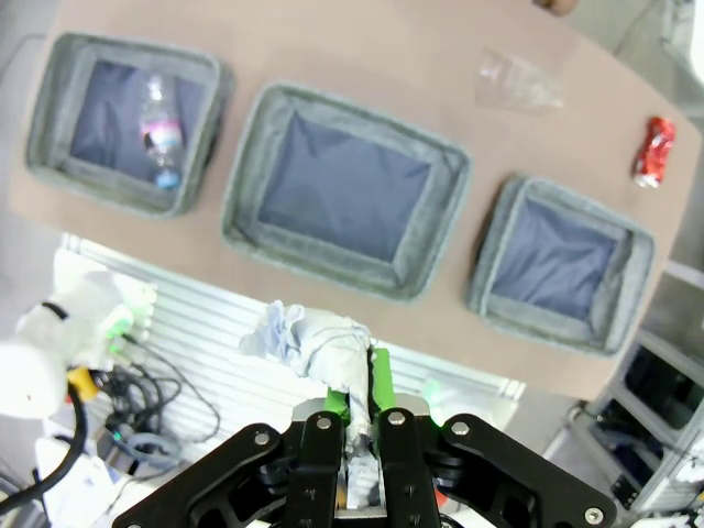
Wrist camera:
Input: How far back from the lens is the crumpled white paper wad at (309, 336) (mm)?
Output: The camera is 141 millimeters from the crumpled white paper wad at (309, 336).
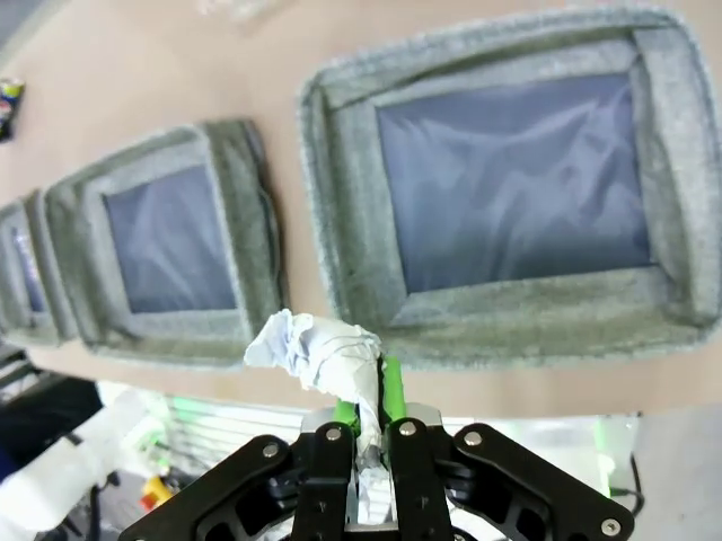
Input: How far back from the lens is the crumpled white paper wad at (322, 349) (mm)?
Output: The camera is 141 millimeters from the crumpled white paper wad at (322, 349).
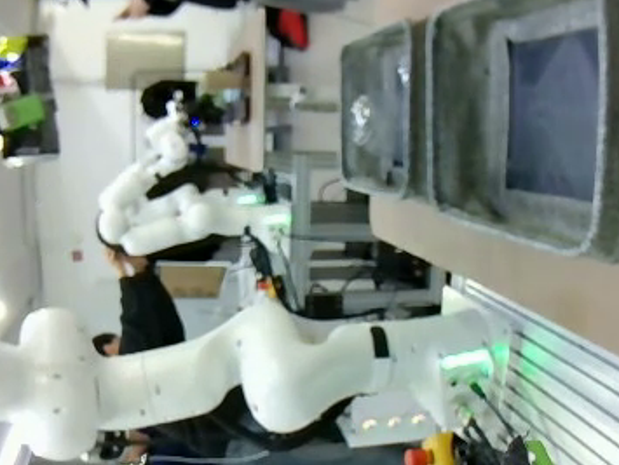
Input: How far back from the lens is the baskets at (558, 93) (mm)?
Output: The camera is 565 millimeters from the baskets at (558, 93).
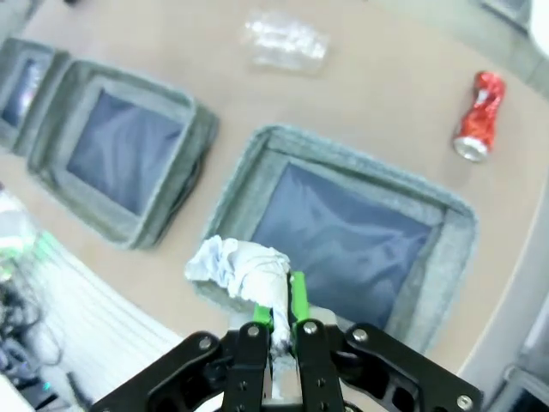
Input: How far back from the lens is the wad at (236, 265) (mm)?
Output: The camera is 145 millimeters from the wad at (236, 265).
